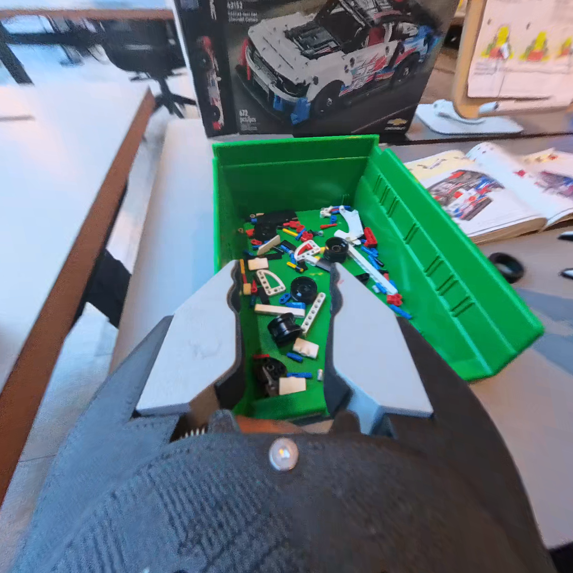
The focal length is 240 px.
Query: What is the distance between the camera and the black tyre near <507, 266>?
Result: 32.2 cm, roughly.
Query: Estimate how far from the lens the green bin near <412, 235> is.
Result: 26.0 cm from the camera.
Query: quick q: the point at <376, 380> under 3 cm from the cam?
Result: No.
